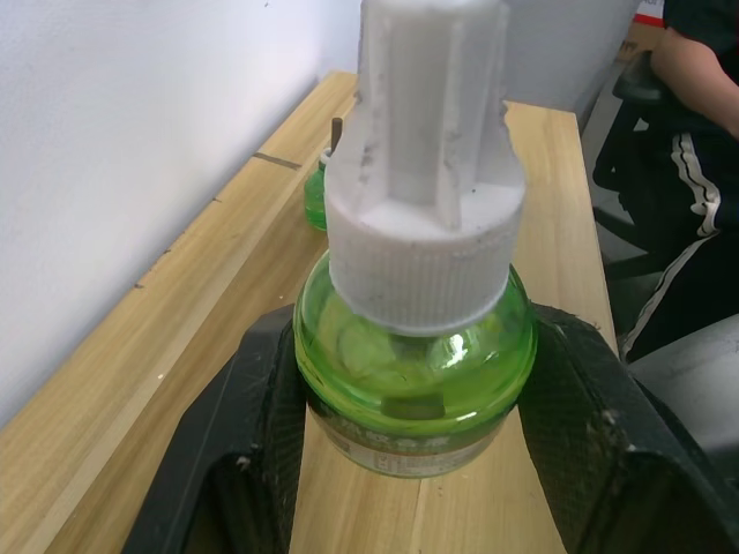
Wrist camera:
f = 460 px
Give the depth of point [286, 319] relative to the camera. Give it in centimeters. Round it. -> 8cm
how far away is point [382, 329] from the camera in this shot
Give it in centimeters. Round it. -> 6cm
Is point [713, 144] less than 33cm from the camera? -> no
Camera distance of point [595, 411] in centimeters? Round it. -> 6cm
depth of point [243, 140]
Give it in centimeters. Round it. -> 37cm
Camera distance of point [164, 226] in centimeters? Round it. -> 30cm
